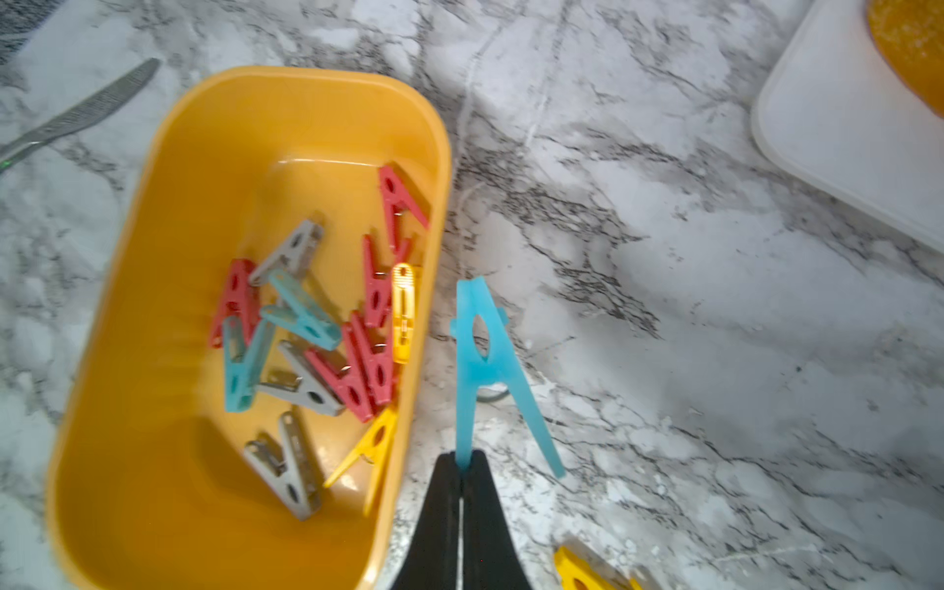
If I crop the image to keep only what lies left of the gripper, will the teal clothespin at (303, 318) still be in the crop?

yes

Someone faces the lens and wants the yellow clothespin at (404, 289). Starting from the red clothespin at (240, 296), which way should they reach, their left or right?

left

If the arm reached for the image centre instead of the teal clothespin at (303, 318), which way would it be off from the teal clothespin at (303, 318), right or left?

right

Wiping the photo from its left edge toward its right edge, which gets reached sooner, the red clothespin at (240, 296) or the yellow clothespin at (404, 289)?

the red clothespin

